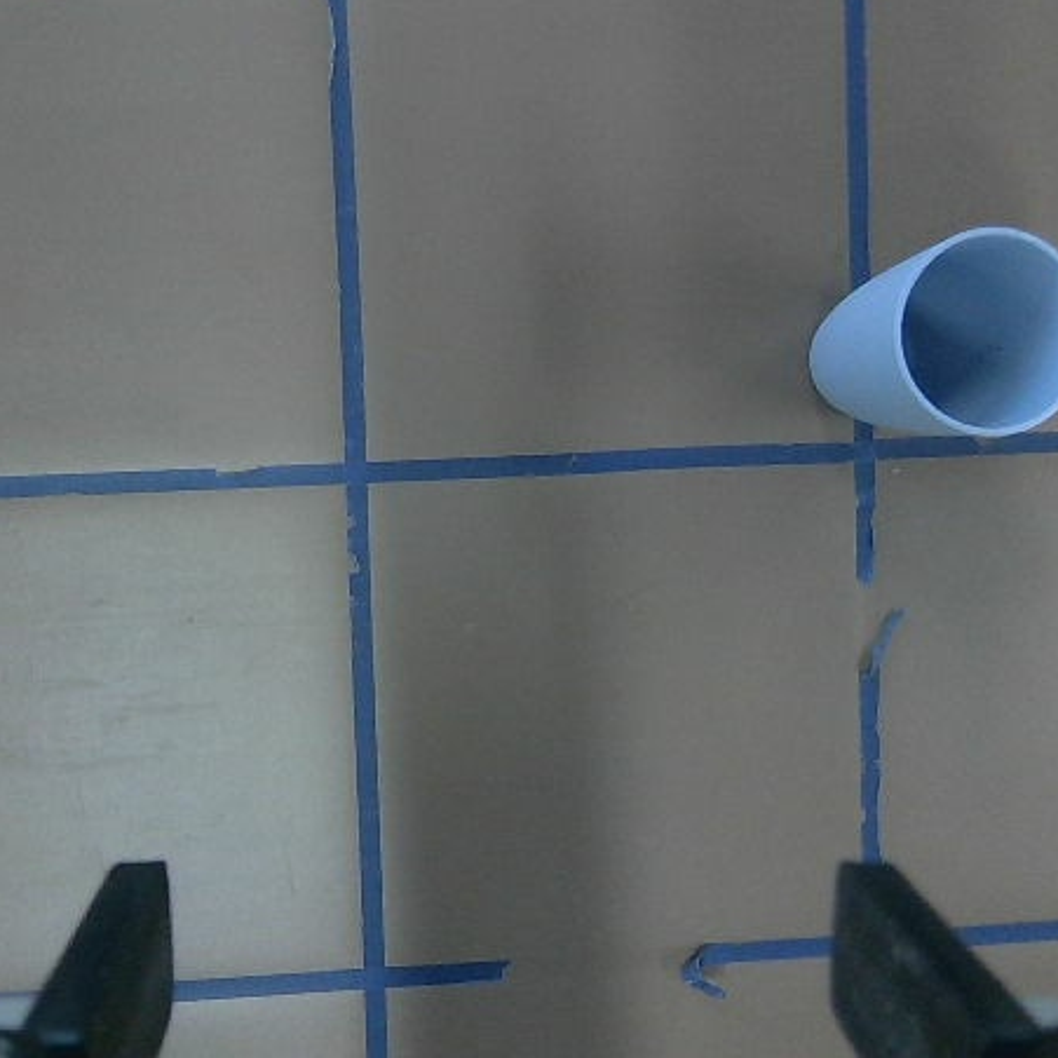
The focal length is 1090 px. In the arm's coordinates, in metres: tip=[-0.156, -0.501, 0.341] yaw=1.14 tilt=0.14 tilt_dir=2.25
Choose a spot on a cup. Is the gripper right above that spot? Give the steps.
Cup: at (962, 341)
Where the gripper would land: (397, 633)
Offset right in the image: about 0.250 m
Offset up in the image: about 0.128 m
Image right, in the arm's axes = (cos(yaw), sin(yaw)) = (cos(1.14), sin(1.14)) = (0.418, 0.909)
Image up, in the arm's axes = (-sin(yaw), cos(yaw)) = (-0.909, 0.418)
Move = offset right * image right + offset up * image up = 0.250 * (0.418, 0.909) + 0.128 * (-0.909, 0.418) = (-0.012, 0.281) m
Goal = tip + move = (-0.156, -0.501) + (-0.012, 0.281) = (-0.168, -0.220) m
Length of the move = sqrt((-0.012)^2 + 0.281^2) = 0.281 m
Lined up (within 0.02 m)? 0.281 >= 0.02, so no
